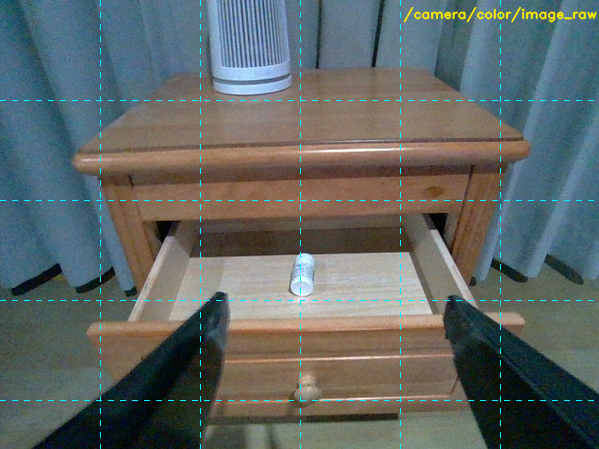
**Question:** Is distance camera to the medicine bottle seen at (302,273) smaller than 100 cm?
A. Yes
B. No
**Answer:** A

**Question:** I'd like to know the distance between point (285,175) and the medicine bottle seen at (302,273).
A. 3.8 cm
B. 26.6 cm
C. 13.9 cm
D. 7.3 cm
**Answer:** C

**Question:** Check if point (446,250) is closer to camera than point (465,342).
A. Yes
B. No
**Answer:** B

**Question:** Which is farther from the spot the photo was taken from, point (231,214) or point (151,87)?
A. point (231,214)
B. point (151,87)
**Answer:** B

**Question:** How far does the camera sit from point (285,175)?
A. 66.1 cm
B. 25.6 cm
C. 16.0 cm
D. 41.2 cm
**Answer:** D

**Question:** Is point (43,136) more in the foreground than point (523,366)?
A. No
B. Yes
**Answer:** A

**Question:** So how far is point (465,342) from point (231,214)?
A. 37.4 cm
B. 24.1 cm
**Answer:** A

